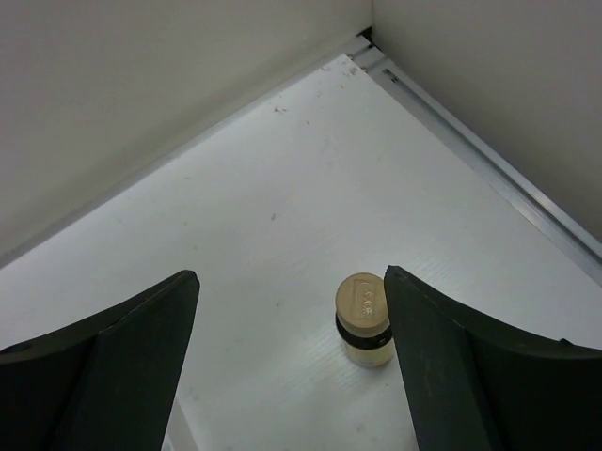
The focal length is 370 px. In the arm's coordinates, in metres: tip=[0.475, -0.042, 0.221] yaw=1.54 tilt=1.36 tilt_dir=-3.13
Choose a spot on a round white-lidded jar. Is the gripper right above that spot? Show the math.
Round white-lidded jar: pixel (362, 315)
Going straight down, the gripper lands at: (345, 353)
Error right in the picture ≈ 0.025 m
Error up in the picture ≈ -0.007 m, ignoring height (the point only appears above the landing spot because of the viewpoint)
Picture right, in the arm's axes = (cos(yaw), sin(yaw)) = (cos(1.54), sin(1.54)) = (0.031, 1.000)
Picture up, in the arm's axes = (-sin(yaw), cos(yaw)) = (-1.000, 0.031)
Move = error right × picture right + error up × picture up = 0.025 × (0.031, 1.000) + (-0.007) × (-1.000, 0.031) = (0.008, 0.025) m
Goal = tip + move = (0.475, -0.042) + (0.008, 0.025) = (0.483, -0.017) m
Distance to move = √(0.008² + 0.025²) = 0.026 m
Lined up (within 0.02 m)? 0.026 ≥ 0.02, so no
